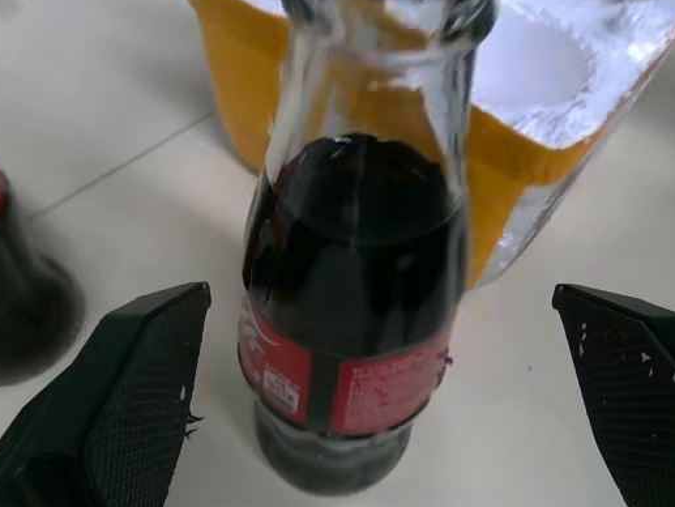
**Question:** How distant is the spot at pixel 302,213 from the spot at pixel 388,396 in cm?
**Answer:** approximately 5.3 cm

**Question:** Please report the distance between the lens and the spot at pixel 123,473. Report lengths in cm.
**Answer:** approximately 6.5 cm

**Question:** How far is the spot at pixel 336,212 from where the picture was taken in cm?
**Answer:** approximately 10.0 cm

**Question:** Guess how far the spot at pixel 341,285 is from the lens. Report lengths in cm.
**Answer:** approximately 10.6 cm

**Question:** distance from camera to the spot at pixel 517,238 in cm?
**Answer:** approximately 21.1 cm

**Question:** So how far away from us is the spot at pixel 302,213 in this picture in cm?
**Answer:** approximately 10.3 cm

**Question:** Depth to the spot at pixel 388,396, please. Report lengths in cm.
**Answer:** approximately 12.7 cm

